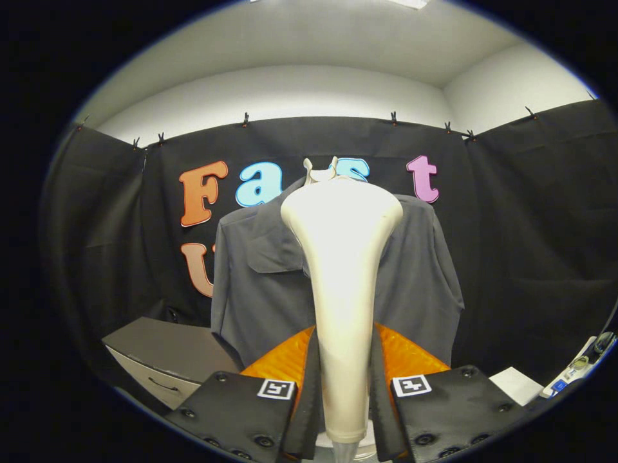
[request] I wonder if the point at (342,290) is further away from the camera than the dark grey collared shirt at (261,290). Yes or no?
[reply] No.
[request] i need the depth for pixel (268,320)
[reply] ~322 millimetres.
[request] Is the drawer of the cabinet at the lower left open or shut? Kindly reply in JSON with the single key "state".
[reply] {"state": "shut"}
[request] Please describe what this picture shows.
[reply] A robotic gripper with orange and black fingers holds a cream-coloured object with a flared top in front of a dark grey garment, with black curtains and colourful letters in the background.
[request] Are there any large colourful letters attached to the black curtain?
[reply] Yes, there are.
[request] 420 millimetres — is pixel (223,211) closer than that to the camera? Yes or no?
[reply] No.
